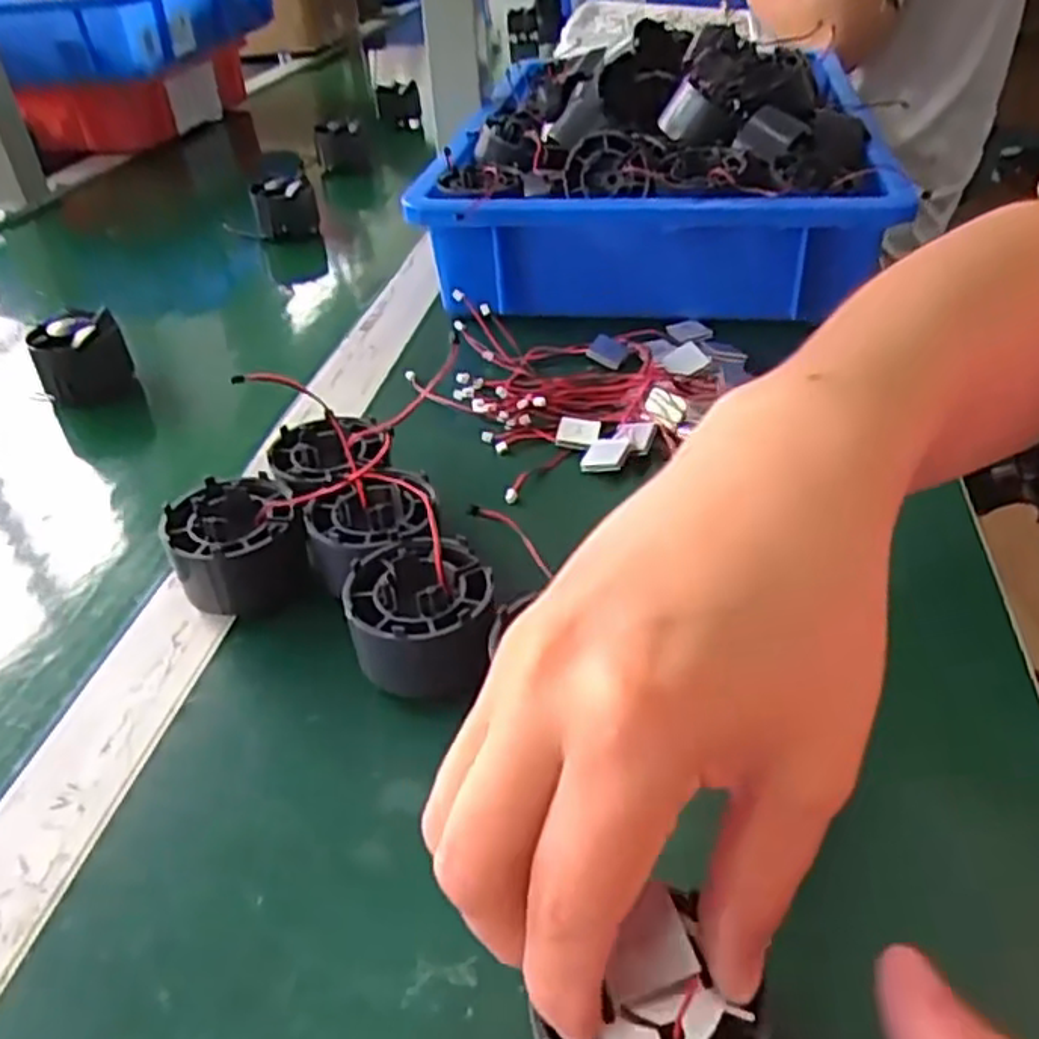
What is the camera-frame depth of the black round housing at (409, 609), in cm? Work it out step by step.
Edges: (419, 538), (419, 701)
True span across the view ≈ 5.9 cm
Span in pixels = 701 − 538 = 163 px
Focal length ≈ 880 px
Depth = focal length × true span / span in pixels = 880 × 5.9 / 163 = 31.9 cm
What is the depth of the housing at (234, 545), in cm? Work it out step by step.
Edges: (162, 541), (305, 541)
True span across the view ≈ 5.8 cm
Span in pixels = 305 − 162 = 143 px
Depth = focal length × true span / span in pixels = 880 × 5.8 / 143 = 35.7 cm
